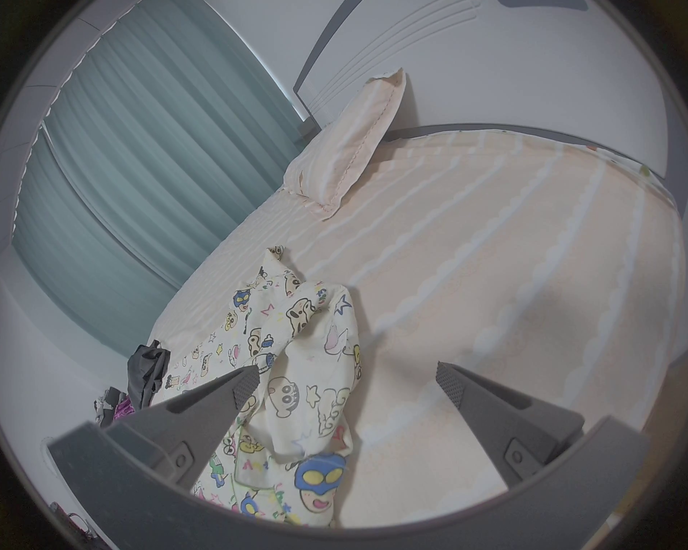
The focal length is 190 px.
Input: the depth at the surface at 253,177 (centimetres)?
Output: approx. 126.0 centimetres
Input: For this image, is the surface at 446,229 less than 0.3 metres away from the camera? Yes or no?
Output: yes
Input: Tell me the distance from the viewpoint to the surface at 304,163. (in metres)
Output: approx. 0.592 metres
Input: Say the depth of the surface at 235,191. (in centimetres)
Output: approx. 124.7 centimetres
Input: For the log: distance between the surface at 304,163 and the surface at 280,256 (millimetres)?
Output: approx. 410 millimetres
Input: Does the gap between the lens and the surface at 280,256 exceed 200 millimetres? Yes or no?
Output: yes
